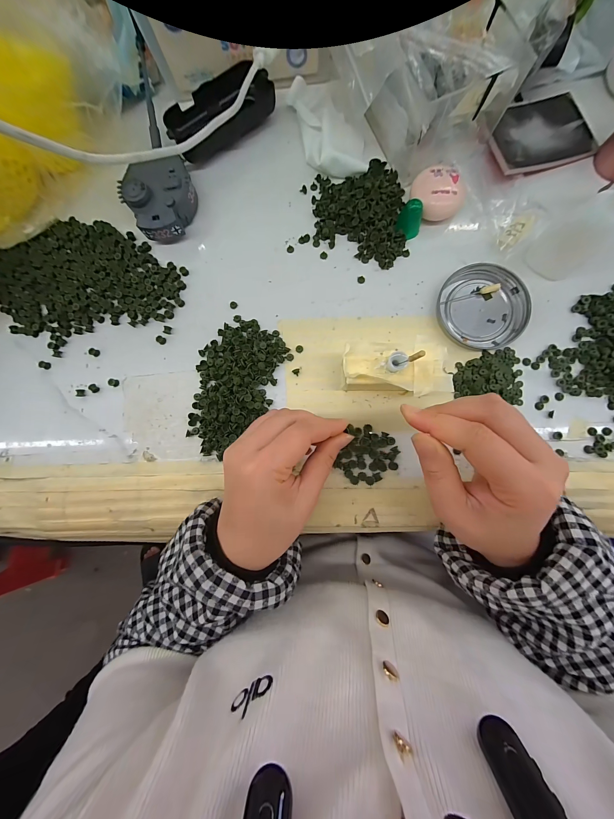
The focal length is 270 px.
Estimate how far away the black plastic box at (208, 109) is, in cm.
28.1
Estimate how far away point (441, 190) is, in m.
0.24
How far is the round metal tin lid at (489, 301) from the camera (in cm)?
25.1
